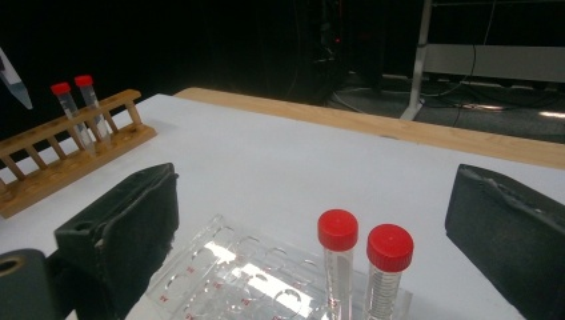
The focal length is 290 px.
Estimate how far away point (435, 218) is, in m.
0.30
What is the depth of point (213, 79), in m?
1.75
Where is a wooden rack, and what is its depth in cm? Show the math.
Pixel: (33, 184)
Edges: (52, 121), (82, 176)
Apparent size = √((82 − 52)² + (176 − 121)²) = 63 px
Actual size ≈ 8.9 cm
Depth = focal length × actual size / apparent size = 290 × 8.9 / 63 = 41.0 cm
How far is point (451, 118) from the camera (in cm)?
159.2
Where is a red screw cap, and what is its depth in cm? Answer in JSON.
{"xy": [61, 88], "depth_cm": 40.5}
